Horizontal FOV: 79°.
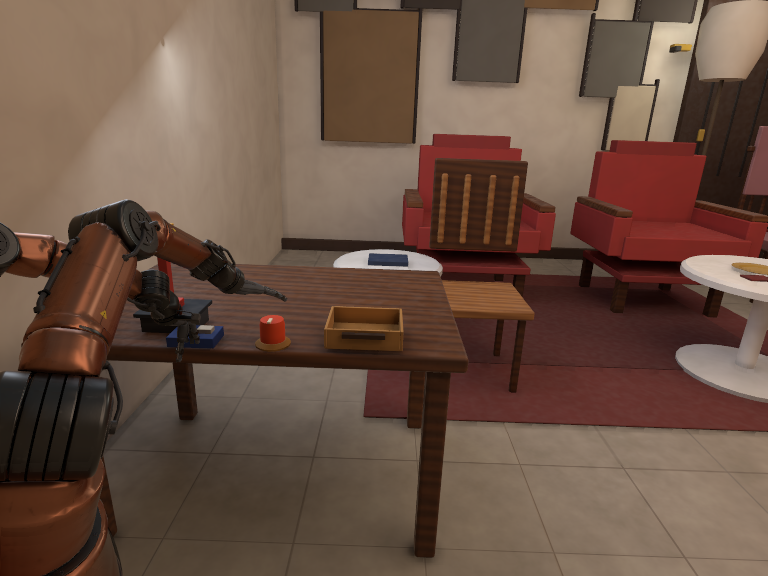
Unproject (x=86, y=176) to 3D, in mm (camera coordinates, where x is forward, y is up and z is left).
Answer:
(1888, 448, 1196)

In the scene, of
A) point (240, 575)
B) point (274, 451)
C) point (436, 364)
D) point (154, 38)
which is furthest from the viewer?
point (154, 38)

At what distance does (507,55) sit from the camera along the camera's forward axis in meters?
4.758

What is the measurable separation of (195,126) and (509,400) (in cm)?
248.0

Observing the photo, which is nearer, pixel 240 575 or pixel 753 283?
pixel 240 575

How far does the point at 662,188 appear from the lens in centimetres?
410.2

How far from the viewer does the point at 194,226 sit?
9.729 ft

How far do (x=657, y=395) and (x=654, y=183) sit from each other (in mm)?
2275

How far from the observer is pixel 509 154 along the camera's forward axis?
162.33 inches

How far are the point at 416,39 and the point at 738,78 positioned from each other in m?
2.969

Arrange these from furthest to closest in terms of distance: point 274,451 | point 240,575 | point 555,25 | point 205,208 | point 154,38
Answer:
point 555,25 → point 205,208 → point 154,38 → point 274,451 → point 240,575

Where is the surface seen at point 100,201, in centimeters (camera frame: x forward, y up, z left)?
(198.6, 36.6, 119.8)

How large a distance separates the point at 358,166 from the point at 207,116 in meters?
2.320

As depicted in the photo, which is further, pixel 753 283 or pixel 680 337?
pixel 680 337

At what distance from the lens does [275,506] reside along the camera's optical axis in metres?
1.775

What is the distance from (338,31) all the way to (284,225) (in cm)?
211.4

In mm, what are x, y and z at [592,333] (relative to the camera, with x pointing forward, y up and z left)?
(3372, -327, -1496)

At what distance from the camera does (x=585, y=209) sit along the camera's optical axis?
4.017 metres

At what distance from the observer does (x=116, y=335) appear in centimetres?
136.5

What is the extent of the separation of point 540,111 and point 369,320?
443.4cm

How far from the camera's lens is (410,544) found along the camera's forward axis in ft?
5.355

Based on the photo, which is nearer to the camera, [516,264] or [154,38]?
[154,38]

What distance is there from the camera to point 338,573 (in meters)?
1.517
